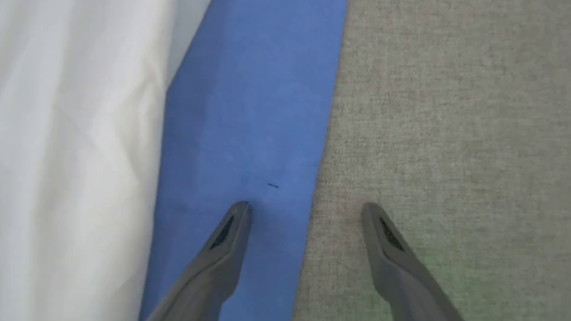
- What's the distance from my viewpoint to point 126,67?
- About 0.110 m.
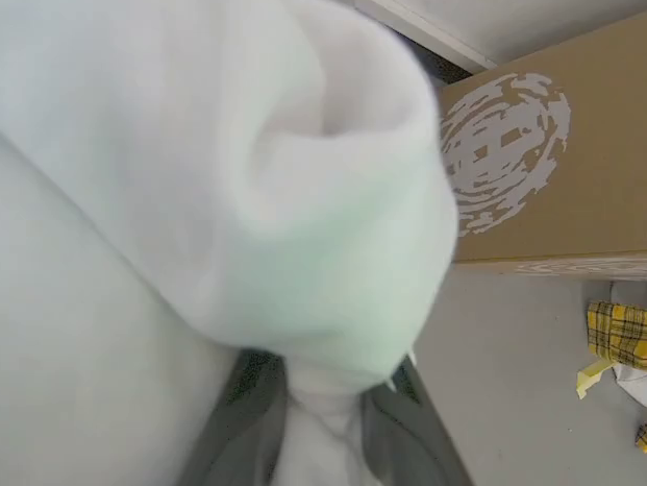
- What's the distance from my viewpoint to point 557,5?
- About 0.583 m.
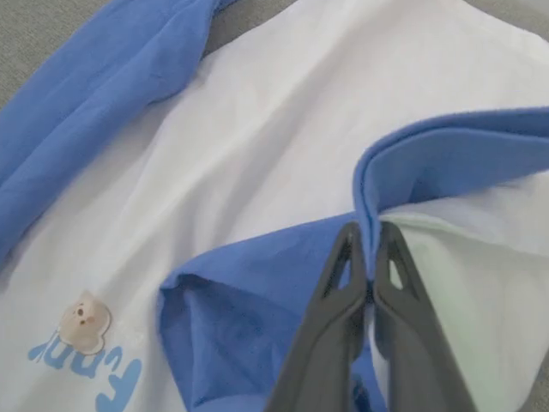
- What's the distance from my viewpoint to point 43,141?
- About 0.215 m.
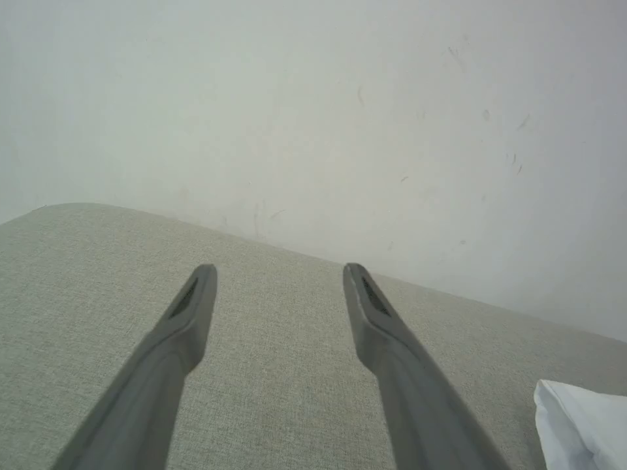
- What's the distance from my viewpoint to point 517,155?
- About 0.535 m.
